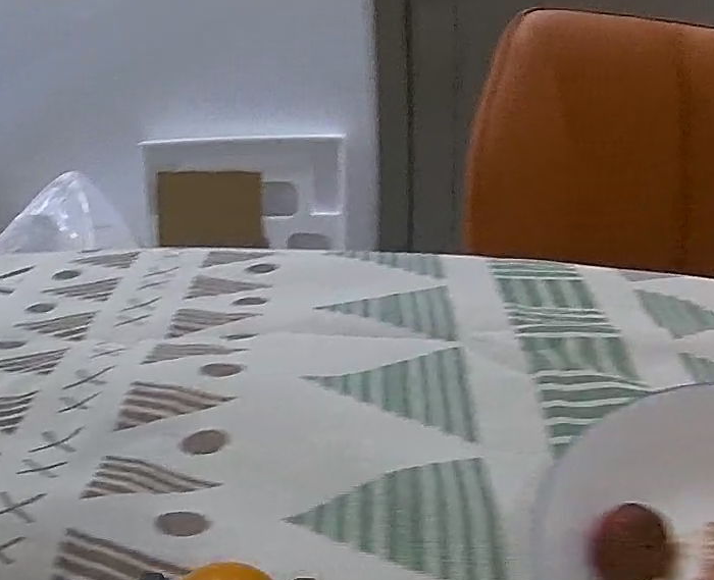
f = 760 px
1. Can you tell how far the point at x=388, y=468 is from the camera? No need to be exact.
28 centimeters
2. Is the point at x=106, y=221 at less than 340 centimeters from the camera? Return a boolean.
true
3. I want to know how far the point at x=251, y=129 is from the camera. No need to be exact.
170 centimeters
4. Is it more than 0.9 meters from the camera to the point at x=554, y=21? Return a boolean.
false
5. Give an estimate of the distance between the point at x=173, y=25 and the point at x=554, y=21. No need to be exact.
115 centimeters
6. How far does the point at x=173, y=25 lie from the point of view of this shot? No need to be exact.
162 centimeters
